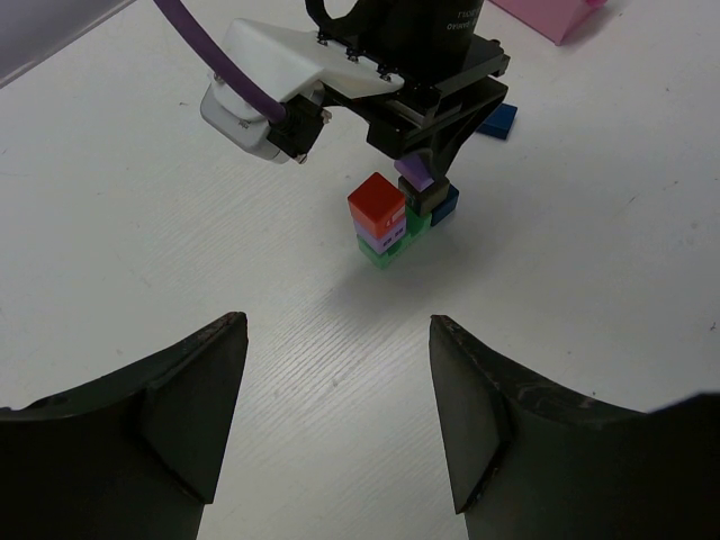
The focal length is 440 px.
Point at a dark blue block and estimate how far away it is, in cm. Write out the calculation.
Position in the image: (446, 207)
Edges: (433, 225), (457, 190)
Size in the image = √((457 - 433)² + (225 - 190)²) = 42 px
True size ≈ 3.6 cm
Distance = focal length · true size / size in the image = 440 · 3.6 / 42 = 37.7 cm
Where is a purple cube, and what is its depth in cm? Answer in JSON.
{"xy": [380, 244], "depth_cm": 33.4}
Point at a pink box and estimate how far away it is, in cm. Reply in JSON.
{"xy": [560, 21], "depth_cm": 41.8}
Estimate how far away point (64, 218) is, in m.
0.433
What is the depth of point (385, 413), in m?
0.346
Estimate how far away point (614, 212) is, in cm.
38.0
